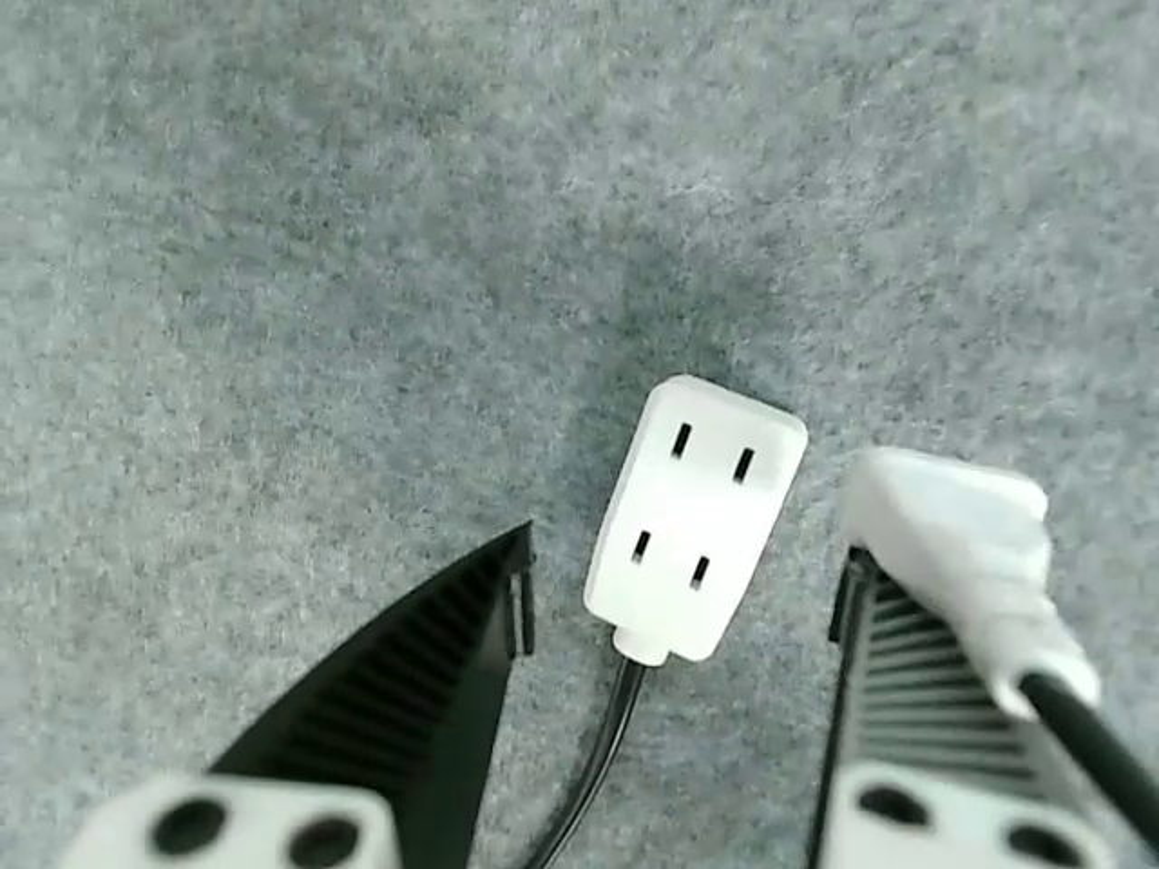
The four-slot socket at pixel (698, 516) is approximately 3.2 cm in width.
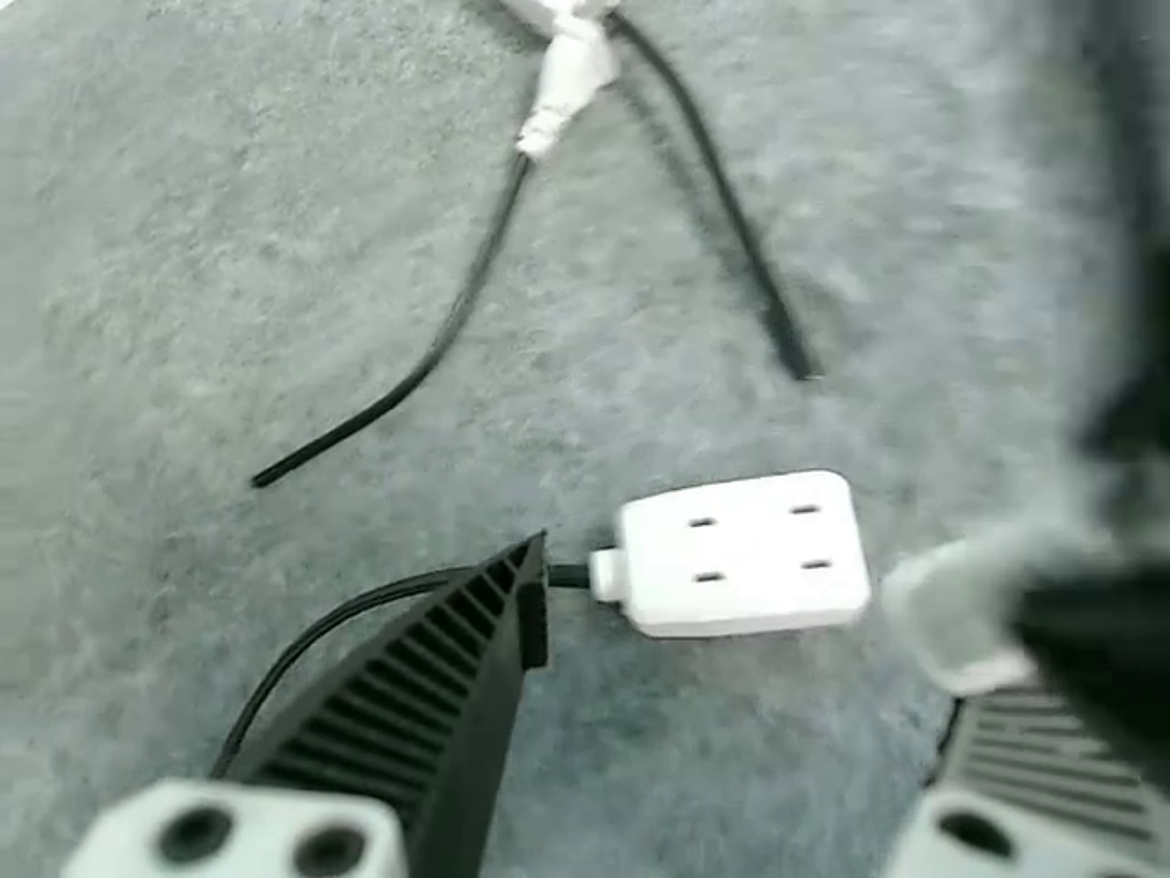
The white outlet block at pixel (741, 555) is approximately 3.2 cm in width.
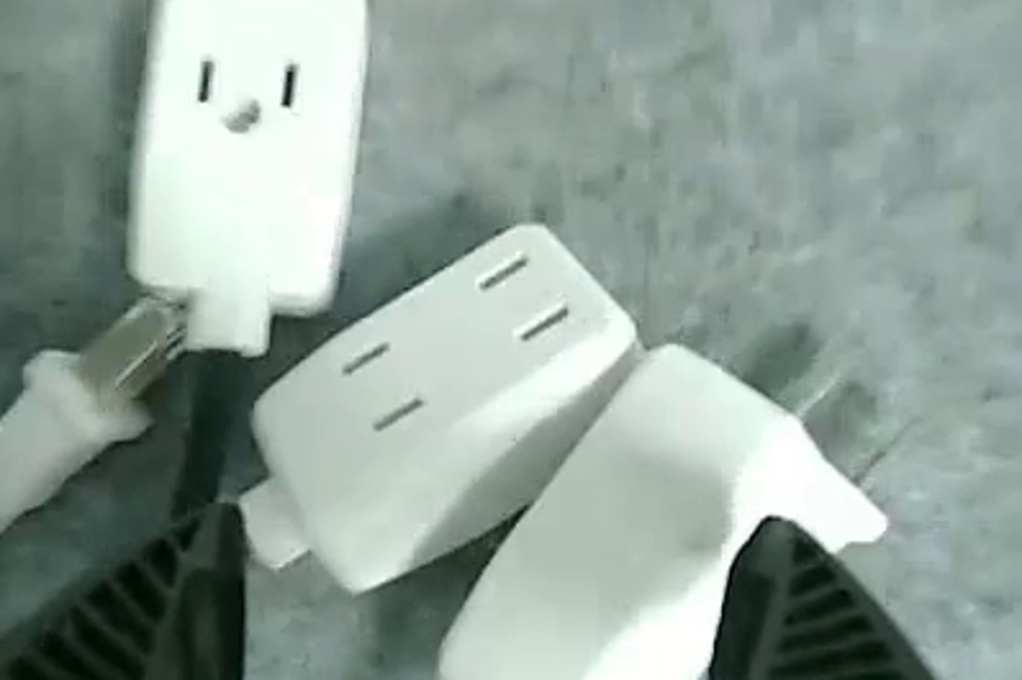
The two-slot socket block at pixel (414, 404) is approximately 3.3 cm in width.
